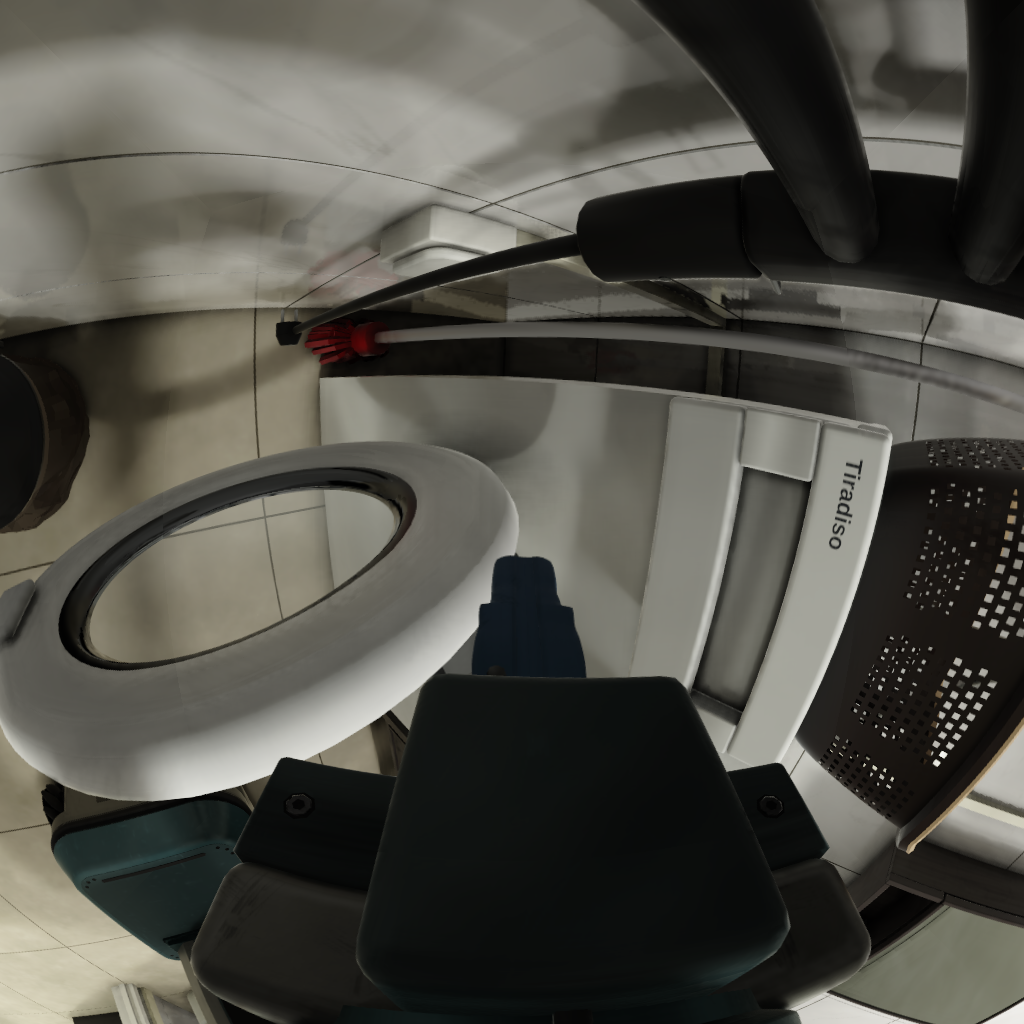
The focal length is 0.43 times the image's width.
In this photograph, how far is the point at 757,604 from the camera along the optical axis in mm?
222

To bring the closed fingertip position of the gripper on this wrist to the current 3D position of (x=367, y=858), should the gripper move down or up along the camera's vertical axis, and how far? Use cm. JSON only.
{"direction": "down", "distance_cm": 1.8}

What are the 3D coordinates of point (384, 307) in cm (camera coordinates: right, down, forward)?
(-24.2, -38.8, 75.9)

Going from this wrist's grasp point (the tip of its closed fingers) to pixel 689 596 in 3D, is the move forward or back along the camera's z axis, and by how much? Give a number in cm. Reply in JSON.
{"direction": "forward", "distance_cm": 7.2}

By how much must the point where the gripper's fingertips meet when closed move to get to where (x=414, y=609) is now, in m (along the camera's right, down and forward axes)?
(-0.047, 0.018, 0.020)

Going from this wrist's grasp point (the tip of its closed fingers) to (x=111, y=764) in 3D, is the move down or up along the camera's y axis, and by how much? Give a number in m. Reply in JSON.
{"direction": "down", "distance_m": 0.074}

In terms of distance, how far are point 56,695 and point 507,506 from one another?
0.967ft

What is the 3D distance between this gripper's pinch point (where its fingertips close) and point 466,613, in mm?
49

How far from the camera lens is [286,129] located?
137mm

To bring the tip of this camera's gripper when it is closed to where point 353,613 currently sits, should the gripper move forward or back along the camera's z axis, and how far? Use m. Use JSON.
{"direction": "forward", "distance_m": 0.021}

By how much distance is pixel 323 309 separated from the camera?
2.350 ft

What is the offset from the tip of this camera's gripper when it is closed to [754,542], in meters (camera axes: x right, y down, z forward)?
(0.129, -0.008, 0.053)

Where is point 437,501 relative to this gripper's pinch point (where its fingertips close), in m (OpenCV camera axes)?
(-0.056, -0.032, 0.137)

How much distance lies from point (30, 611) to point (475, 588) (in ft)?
1.145

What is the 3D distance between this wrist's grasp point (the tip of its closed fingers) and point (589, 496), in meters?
0.181

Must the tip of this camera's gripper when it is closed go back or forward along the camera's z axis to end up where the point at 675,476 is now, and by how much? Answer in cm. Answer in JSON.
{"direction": "forward", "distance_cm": 6.7}

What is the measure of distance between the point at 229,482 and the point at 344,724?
1.276ft

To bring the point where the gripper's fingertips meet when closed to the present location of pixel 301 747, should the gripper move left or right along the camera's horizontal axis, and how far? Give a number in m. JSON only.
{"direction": "left", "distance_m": 0.082}

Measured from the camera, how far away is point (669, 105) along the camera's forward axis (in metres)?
0.123

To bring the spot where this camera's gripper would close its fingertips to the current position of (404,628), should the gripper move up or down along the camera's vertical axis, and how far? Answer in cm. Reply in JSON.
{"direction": "down", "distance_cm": 2.4}
